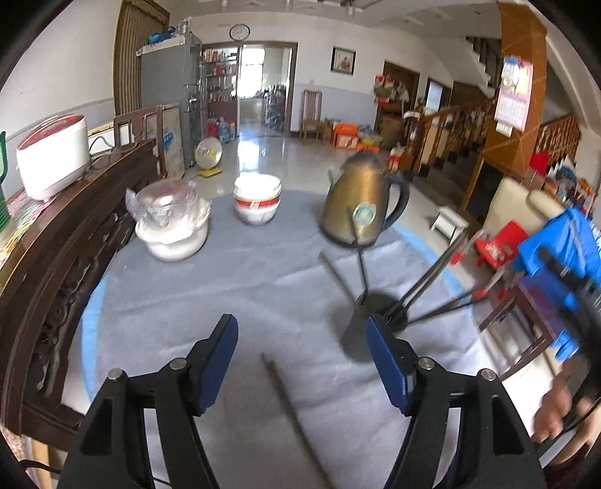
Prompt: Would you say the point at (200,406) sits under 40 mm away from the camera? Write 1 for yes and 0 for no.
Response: 0

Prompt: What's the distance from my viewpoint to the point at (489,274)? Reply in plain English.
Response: I'd estimate 1453 mm.

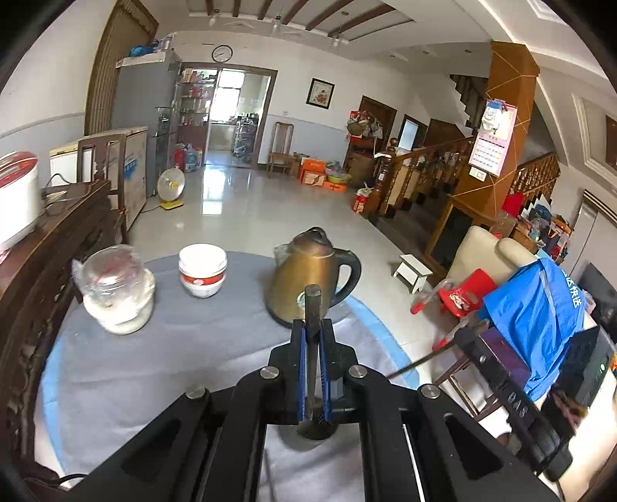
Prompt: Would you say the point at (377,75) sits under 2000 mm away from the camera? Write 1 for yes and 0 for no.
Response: 0

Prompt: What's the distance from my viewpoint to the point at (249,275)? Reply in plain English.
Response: I'd estimate 686 mm.

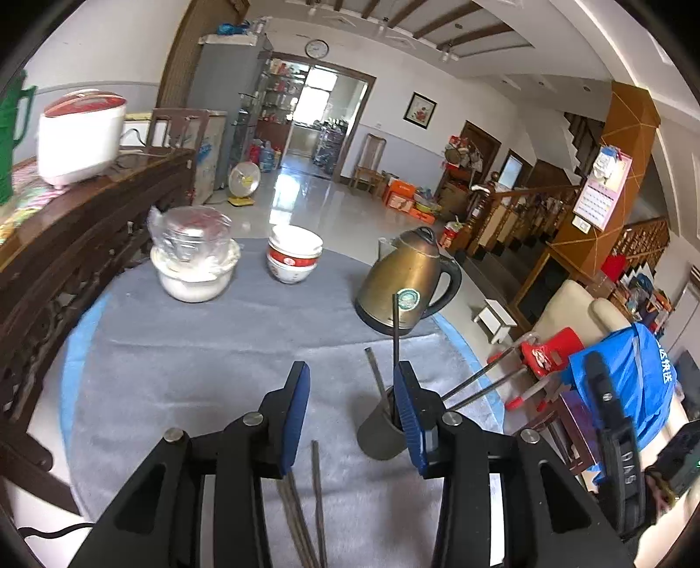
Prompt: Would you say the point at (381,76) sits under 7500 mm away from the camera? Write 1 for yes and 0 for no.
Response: 1

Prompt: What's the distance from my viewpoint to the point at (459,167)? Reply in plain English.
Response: I'd estimate 4423 mm.

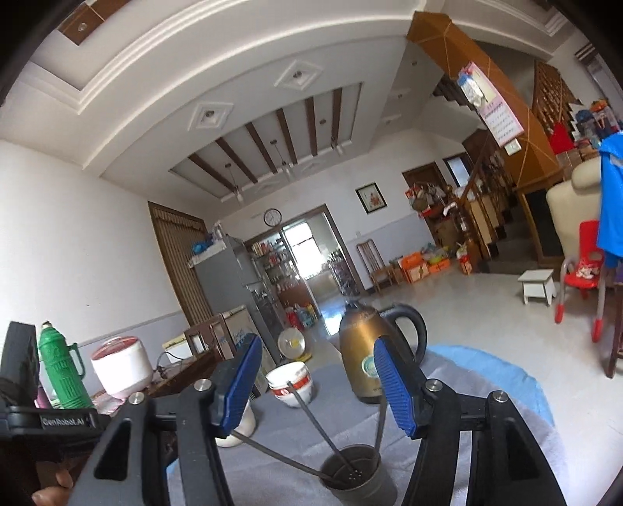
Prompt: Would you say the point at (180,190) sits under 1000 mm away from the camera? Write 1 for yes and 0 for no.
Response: 0

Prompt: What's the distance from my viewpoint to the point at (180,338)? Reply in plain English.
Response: I'd estimate 1656 mm.

